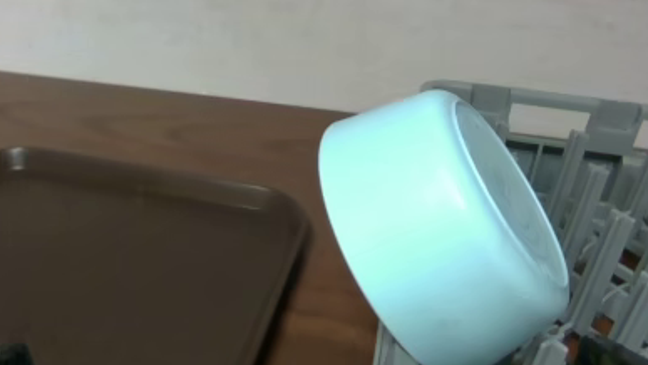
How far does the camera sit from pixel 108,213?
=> roughly 41.4cm
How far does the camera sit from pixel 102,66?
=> roughly 62.8cm
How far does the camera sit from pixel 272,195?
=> roughly 43.1cm
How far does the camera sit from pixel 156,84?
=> roughly 63.1cm
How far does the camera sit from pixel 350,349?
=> roughly 31.8cm
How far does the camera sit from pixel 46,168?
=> roughly 45.9cm
